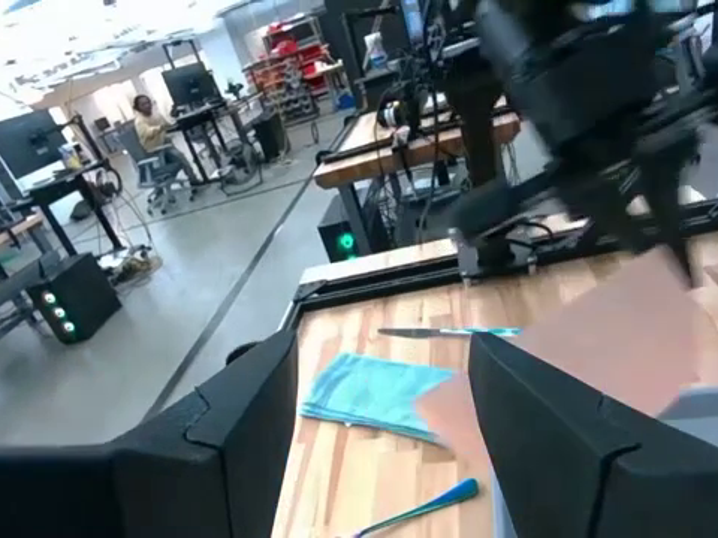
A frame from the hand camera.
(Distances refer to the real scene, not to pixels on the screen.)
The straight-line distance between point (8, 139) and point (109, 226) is one hundred fifteen centimetres.
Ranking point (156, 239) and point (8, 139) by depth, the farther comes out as point (156, 239).
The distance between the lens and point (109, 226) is four hundred forty-six centimetres.
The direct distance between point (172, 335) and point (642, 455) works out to three hundred twenty-one centimetres.
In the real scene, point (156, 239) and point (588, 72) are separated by five hundred twenty-six centimetres, point to point.
